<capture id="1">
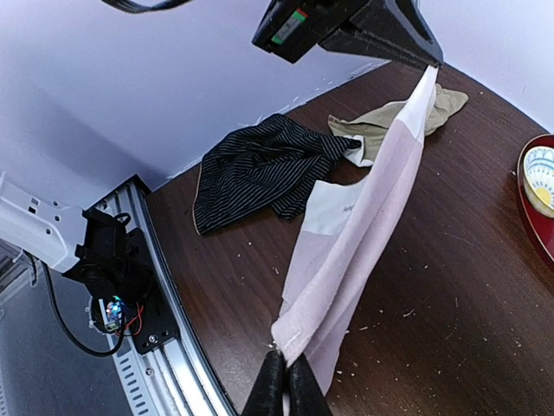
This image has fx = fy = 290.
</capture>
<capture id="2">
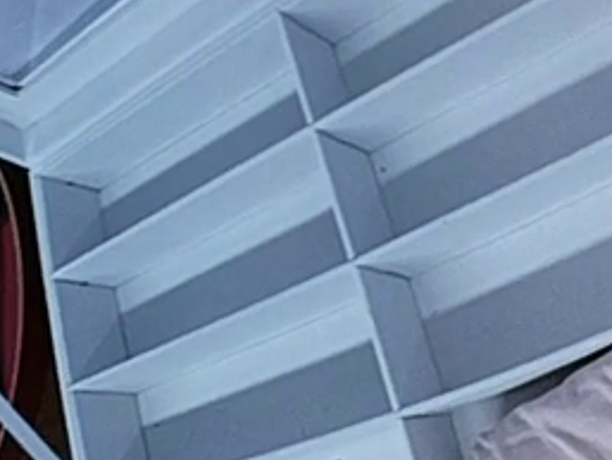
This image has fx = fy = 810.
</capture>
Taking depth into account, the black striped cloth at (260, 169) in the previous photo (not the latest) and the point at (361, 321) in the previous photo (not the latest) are 25 centimetres apart.
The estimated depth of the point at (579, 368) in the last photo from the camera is 28 centimetres.
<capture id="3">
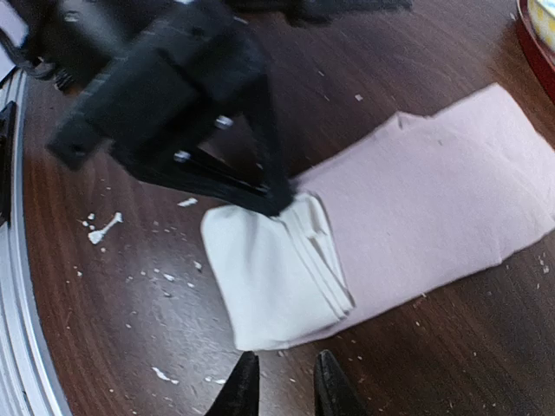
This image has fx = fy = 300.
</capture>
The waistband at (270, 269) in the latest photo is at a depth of 15 centimetres.
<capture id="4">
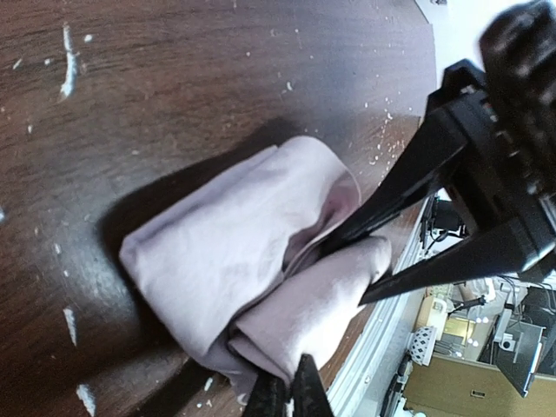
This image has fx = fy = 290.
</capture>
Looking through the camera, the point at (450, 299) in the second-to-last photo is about 13 centimetres away.
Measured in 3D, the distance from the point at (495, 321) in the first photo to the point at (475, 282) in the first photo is 6 centimetres.
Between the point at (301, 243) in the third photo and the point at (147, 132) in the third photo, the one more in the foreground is the point at (147, 132) in the third photo.
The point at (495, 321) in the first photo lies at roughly 27 centimetres from the camera.
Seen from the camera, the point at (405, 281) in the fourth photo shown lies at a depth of 11 centimetres.
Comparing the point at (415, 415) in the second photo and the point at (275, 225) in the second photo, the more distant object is the point at (275, 225) in the second photo.
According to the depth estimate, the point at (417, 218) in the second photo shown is 33 centimetres from the camera.
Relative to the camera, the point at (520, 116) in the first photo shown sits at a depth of 43 centimetres.
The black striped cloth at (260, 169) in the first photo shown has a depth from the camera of 43 centimetres.
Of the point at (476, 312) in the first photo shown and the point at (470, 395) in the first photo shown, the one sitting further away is the point at (476, 312) in the first photo shown.
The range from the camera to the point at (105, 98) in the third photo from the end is 38 centimetres.
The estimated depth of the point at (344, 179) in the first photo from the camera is 42 centimetres.
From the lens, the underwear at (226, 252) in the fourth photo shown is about 8 centimetres away.
